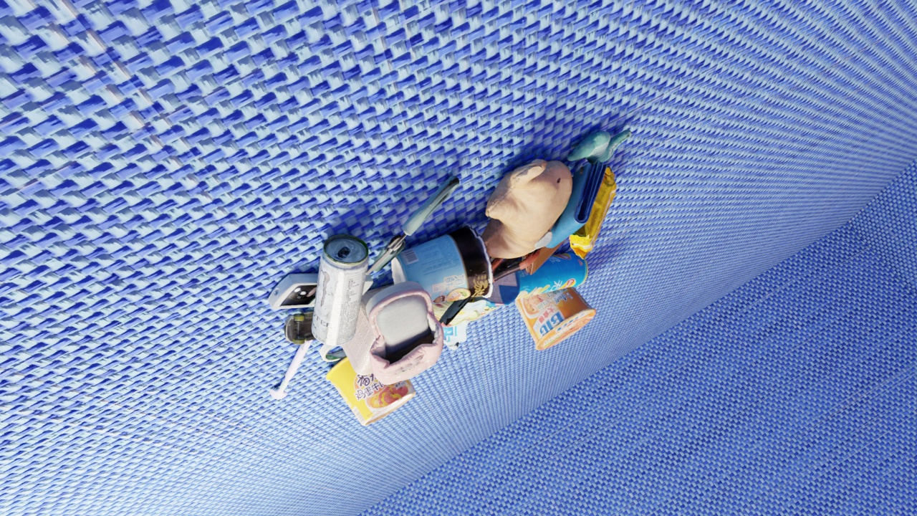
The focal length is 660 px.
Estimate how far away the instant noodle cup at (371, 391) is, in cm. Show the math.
Endpoints: (342, 358), (385, 416)
True size ≈ 12.7 cm
Size in pixels = √((385 - 342)² + (416 - 358)²) = 72 px
Depth = focal length · true size / size in pixels = 660 · 12.7 / 72 = 116.4 cm
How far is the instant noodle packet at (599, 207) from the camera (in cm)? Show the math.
Endpoints: (615, 177), (574, 253)
True size ≈ 13.9 cm
Size in pixels = √((615 - 574)² + (253 - 177)²) = 86 px
Depth = focal length · true size / size in pixels = 660 · 13.9 / 86 = 106.7 cm
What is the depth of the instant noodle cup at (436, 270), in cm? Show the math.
Endpoints: (395, 282), (485, 246)
True size ≈ 13.6 cm
Size in pixels = √((485 - 395)² + (282 - 246)²) = 97 px
Depth = focal length · true size / size in pixels = 660 · 13.6 / 97 = 92.5 cm
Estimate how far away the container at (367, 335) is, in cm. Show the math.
Endpoints: (372, 289), (358, 374)
True size ≈ 13.2 cm
Size in pixels = √((372 - 358)² + (374 - 289)²) = 86 px
Depth = focal length · true size / size in pixels = 660 · 13.2 / 86 = 101.3 cm
